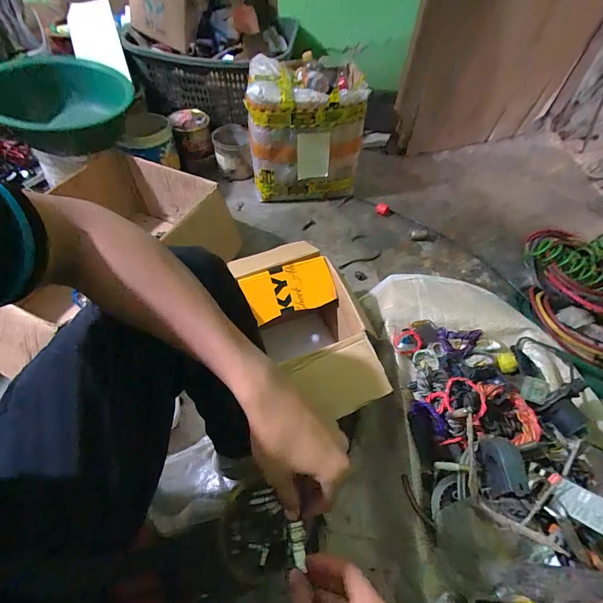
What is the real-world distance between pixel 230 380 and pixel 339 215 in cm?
96.7

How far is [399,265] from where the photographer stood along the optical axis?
1.02 m

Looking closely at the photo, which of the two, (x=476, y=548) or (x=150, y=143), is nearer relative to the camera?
(x=476, y=548)

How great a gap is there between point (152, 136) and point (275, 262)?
63.7 cm

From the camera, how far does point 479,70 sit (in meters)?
1.17

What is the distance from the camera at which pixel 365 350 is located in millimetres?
600

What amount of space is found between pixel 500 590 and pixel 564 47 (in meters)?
1.58

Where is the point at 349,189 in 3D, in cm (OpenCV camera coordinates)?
(16.9, -39.5, 117.7)

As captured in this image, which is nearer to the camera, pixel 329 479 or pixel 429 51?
pixel 329 479

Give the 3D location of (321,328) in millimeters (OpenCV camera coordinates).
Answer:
(51, 70, 863)

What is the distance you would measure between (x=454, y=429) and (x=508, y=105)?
1320 millimetres

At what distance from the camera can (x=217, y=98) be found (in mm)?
1191

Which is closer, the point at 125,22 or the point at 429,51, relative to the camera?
the point at 429,51

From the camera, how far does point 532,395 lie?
577 mm

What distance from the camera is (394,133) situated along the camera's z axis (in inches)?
48.47

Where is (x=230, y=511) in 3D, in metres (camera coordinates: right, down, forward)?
(-0.130, 0.383, 0.609)

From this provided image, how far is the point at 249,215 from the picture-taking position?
1.12m

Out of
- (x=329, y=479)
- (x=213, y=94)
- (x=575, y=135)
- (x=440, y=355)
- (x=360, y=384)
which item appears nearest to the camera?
(x=329, y=479)

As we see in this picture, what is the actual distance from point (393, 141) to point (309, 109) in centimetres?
50.5

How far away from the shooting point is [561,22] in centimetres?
109.4

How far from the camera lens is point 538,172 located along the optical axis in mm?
1278

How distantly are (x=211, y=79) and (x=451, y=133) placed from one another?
0.92 meters

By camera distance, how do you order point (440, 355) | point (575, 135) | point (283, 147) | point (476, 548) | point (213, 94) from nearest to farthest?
point (476, 548)
point (440, 355)
point (283, 147)
point (213, 94)
point (575, 135)
